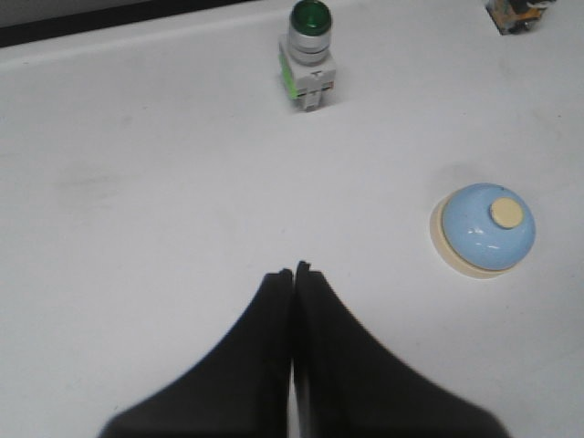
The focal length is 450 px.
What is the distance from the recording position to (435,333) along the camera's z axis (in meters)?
0.286

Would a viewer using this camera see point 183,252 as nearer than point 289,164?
Yes

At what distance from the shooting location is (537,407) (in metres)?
0.274

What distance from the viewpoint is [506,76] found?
14.71 inches

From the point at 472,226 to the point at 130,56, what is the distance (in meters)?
0.275

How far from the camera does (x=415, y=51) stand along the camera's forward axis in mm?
374

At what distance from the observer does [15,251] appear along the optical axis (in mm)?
279

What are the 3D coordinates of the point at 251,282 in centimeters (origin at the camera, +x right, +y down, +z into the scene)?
(-2.7, 5.4, 28.7)

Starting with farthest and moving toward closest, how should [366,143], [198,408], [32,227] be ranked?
[366,143]
[32,227]
[198,408]

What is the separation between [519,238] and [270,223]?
0.157 m

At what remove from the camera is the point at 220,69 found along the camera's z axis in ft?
1.145

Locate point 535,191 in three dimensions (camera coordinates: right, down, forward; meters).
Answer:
(0.179, -0.006, 0.334)

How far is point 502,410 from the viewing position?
271mm

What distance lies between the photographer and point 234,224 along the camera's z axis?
0.988 feet

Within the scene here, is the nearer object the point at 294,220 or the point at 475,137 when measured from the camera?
the point at 294,220

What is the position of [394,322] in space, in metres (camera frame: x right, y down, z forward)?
(0.065, 0.079, 0.287)

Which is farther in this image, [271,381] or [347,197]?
[347,197]

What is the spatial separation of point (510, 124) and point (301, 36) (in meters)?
0.189

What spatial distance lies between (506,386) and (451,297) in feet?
0.199

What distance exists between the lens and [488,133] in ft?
1.147

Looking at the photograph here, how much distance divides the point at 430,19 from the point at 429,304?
0.245 m

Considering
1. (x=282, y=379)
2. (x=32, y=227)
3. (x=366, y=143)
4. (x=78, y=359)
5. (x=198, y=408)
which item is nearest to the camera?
(x=198, y=408)

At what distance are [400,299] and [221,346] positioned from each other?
230mm
